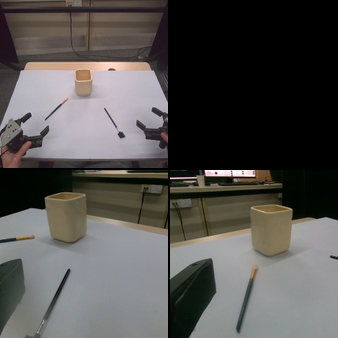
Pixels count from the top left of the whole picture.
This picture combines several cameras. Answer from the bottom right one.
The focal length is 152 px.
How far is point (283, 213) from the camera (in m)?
0.34
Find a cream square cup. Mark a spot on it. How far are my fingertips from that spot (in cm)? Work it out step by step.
Where the fingertips would meet: at (284, 262), depth ~ 11.2 cm
Cream square cup: at (271, 229), depth ~ 33.6 cm
Ahead = object depth - fingertip depth = 33.6 - 11.2 = 22.4 cm
Right of the fingertips ~ -0.7 cm
Down from the fingertips ~ -6.0 cm
Distance = sqrt(ahead**2 + right**2 + down**2) = sqrt(22.4**2 + (-0.7)**2 + (-6.0)**2) = 23.2 cm
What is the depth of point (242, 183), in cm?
156.7
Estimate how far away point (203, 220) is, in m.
1.43
